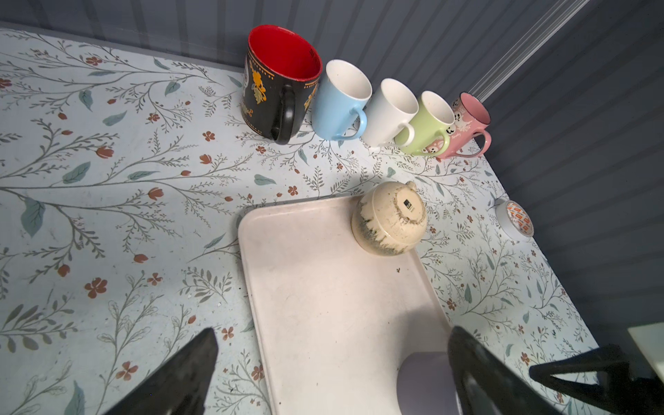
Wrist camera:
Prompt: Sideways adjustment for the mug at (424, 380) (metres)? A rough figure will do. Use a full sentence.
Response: With respect to the gripper tips, the lateral displacement of the mug at (424, 380) is 0.10 metres right.

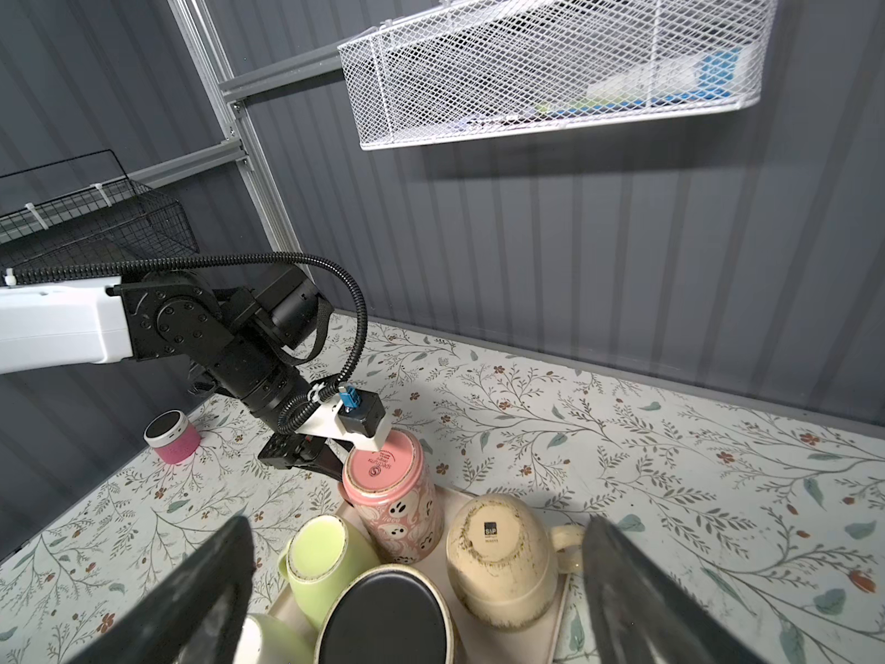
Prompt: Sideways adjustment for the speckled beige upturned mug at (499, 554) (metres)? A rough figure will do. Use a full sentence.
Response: With respect to the gripper tips, the lateral displacement of the speckled beige upturned mug at (499, 554) is 0.06 metres right.

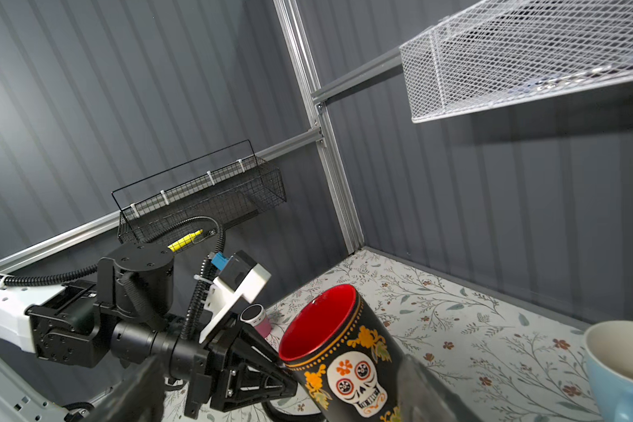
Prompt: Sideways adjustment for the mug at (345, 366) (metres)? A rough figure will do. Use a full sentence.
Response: With respect to the gripper tips, the lateral displacement of the mug at (345, 366) is 0.05 metres right.

